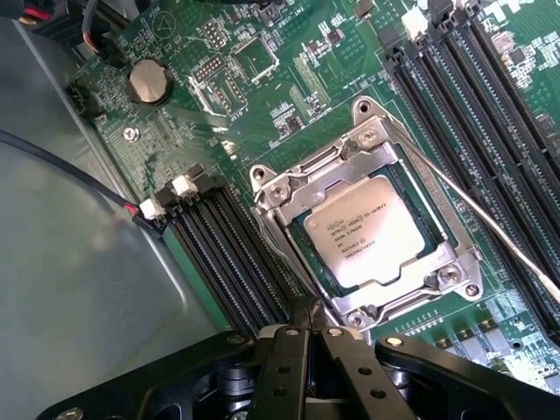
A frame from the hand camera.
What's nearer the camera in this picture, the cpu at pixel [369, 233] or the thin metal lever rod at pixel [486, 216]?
The thin metal lever rod
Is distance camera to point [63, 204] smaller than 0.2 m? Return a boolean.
True
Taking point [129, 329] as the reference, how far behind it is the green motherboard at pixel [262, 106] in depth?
0.024 m
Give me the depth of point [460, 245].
0.148 m
